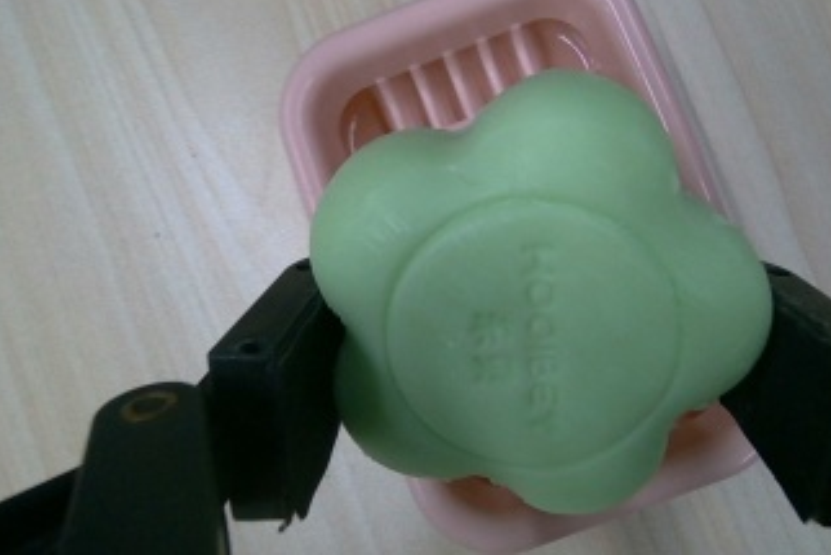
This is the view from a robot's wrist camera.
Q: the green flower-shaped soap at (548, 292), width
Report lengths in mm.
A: 56
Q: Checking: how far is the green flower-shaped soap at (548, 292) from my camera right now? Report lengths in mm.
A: 68
